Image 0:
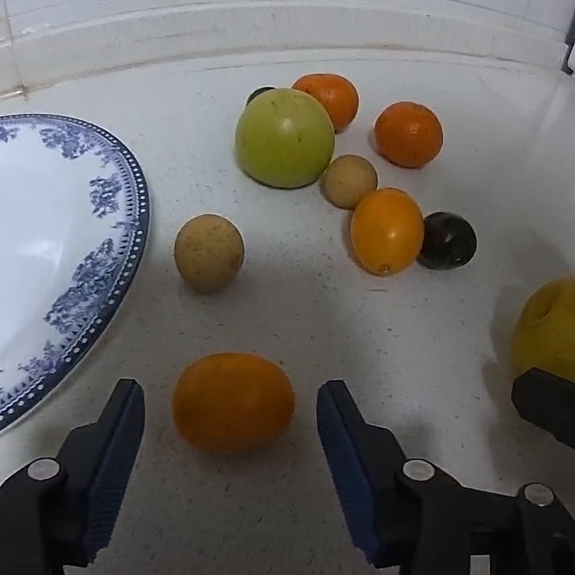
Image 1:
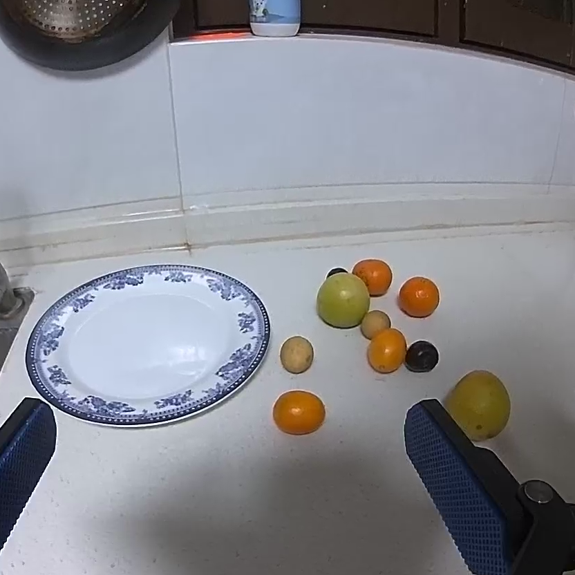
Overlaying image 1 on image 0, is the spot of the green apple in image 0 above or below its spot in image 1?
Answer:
above
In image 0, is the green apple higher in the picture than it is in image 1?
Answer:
yes
